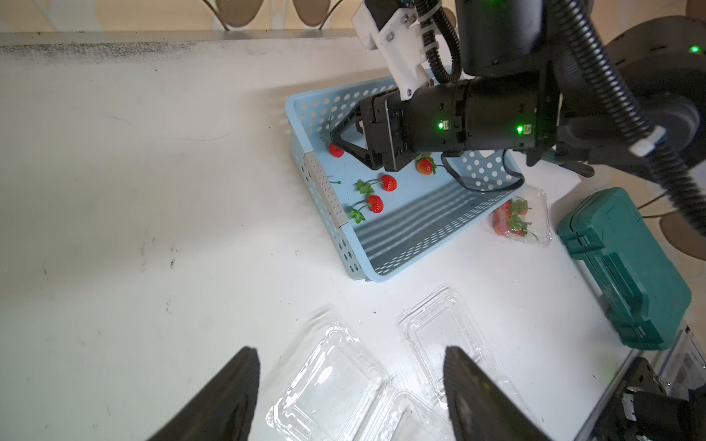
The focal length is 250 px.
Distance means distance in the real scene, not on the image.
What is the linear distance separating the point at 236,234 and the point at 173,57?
0.805 feet

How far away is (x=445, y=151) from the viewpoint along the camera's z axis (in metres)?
0.25

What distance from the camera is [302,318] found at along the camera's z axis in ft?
0.93

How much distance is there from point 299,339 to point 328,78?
368 millimetres

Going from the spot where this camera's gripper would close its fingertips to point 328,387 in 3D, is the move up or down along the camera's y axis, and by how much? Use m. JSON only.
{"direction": "down", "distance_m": 0.123}

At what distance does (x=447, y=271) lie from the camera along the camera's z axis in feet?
1.21

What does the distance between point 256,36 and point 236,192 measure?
25.9cm

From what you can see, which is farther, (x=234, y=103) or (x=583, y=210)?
(x=583, y=210)

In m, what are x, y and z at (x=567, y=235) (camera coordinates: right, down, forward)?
(0.405, 0.029, 0.463)

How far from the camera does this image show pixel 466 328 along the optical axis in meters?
0.35

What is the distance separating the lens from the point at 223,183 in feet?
0.98

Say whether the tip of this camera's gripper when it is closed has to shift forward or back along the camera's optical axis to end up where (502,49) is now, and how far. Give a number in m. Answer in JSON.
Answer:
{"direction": "forward", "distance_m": 0.073}

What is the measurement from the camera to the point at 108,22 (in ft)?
1.02

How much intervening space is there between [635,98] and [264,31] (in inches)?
18.29

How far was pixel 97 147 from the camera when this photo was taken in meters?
0.27

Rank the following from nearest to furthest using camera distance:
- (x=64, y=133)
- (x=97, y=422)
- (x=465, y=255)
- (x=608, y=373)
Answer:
1. (x=97, y=422)
2. (x=64, y=133)
3. (x=465, y=255)
4. (x=608, y=373)

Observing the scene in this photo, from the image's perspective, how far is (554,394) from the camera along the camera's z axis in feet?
1.20

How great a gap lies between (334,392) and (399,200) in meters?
0.25

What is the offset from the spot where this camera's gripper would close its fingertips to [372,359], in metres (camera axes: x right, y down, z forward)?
(0.024, 0.107, 0.199)

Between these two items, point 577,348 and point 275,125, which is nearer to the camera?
point 275,125

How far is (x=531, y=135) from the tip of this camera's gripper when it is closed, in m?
0.20

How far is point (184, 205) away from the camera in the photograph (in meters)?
0.28

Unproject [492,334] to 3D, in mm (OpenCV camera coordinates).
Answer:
(206, 159, 361)

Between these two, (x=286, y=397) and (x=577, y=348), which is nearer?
(x=286, y=397)

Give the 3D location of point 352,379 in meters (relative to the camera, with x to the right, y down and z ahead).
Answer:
(0.001, 0.172, 0.281)

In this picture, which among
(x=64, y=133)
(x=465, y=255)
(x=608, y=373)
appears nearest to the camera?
(x=64, y=133)
